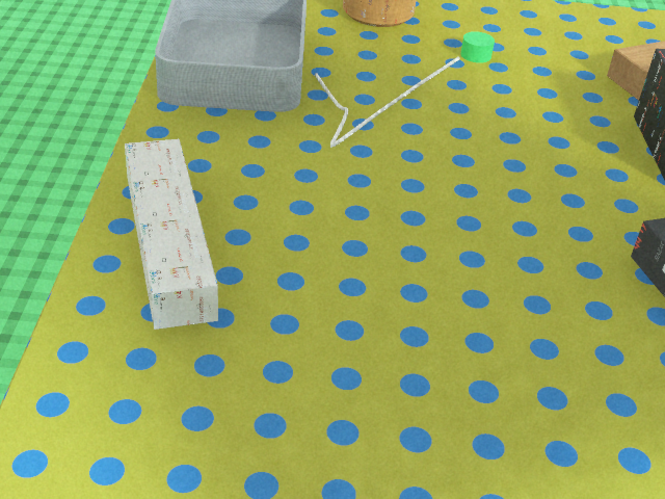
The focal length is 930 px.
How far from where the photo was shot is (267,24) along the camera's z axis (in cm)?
104.2

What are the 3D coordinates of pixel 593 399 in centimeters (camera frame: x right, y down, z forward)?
(18.1, 10.4, 64.3)

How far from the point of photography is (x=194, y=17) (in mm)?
1037

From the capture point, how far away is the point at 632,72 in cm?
97.3

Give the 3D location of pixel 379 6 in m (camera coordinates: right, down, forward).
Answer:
(0.053, -0.273, 1.042)

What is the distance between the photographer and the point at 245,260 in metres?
0.73

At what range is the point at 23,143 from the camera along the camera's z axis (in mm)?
2059

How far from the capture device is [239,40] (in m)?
1.01

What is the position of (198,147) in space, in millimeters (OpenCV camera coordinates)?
(-122, -94, 848)

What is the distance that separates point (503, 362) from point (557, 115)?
364 millimetres

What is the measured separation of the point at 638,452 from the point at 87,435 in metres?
0.36

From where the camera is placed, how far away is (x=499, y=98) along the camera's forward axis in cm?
95.7

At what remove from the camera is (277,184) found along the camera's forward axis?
0.81 metres

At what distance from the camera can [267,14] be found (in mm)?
1035
